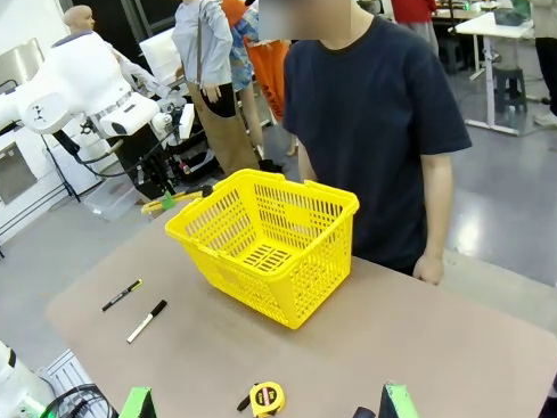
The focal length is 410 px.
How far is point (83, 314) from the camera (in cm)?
103.8
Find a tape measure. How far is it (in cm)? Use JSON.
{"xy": [265, 398], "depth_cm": 68.7}
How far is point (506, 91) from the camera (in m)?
3.064
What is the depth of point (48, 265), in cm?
317.8
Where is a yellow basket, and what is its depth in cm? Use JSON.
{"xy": [270, 238], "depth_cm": 103.0}
